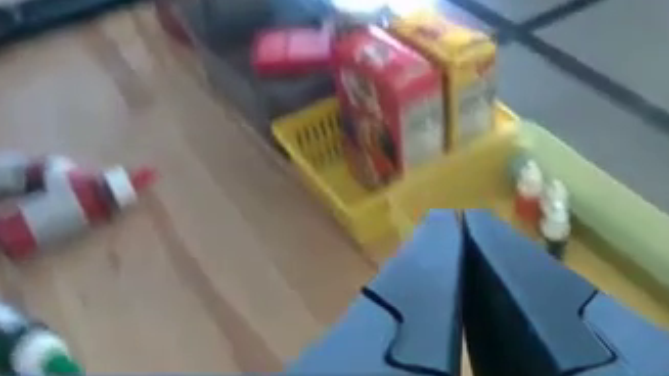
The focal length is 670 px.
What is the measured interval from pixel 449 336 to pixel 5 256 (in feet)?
1.695

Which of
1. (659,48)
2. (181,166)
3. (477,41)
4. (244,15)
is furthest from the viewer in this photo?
(659,48)

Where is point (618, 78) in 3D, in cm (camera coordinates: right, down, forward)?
(86.5, -33.1, 191.3)

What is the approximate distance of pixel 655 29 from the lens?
2077 mm

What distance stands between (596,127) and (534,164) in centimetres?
145.7

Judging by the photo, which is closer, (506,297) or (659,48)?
(506,297)

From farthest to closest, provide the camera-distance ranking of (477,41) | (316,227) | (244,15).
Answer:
(244,15) > (316,227) > (477,41)

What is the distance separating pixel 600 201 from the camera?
0.420 m

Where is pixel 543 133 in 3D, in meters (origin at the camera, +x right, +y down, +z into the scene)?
(0.146, -0.038, 0.448)

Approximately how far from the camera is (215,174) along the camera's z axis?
1.821ft

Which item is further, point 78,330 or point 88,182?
point 88,182

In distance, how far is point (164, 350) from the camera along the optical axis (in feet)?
1.444

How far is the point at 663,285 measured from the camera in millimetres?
403

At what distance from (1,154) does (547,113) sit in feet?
5.051

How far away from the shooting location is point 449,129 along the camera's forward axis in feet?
1.478

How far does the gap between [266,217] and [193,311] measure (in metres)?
0.090

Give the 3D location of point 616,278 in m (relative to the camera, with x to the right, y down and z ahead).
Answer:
(0.186, 0.060, 0.425)

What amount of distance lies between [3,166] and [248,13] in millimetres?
264

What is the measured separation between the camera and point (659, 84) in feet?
6.150

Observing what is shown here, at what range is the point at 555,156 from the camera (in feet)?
1.450

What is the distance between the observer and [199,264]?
1.602 feet

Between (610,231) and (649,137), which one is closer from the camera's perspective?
(610,231)

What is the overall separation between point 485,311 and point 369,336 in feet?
0.093
